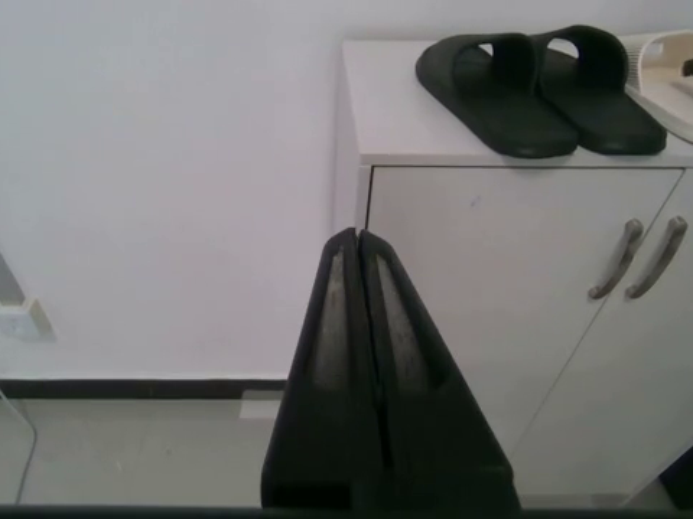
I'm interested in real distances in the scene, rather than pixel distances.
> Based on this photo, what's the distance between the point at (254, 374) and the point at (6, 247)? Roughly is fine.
21 inches
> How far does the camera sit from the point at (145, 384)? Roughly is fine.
40 inches
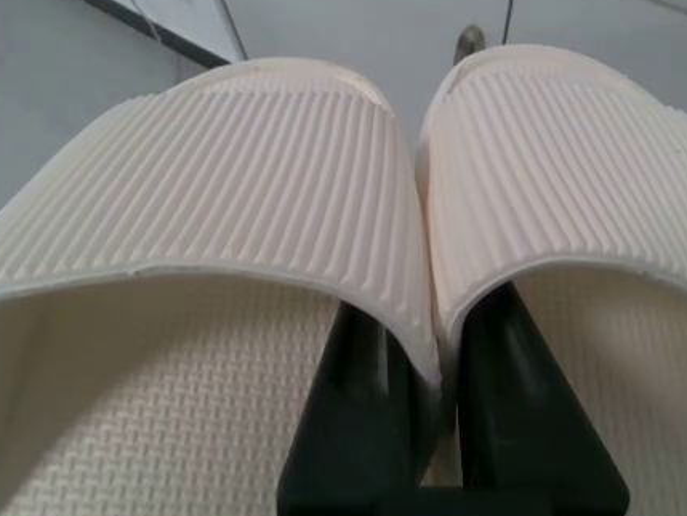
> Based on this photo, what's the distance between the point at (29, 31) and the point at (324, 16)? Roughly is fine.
57 inches
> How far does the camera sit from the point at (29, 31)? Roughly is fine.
59 inches
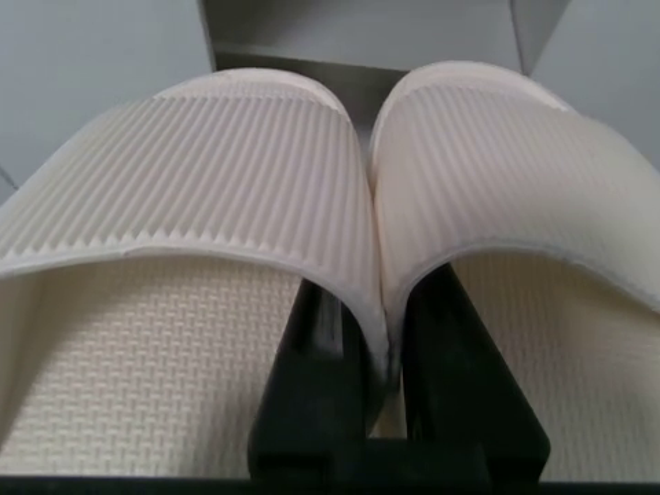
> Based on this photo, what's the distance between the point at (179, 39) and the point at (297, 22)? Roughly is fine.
5 inches
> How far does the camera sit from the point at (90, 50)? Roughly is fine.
13 inches
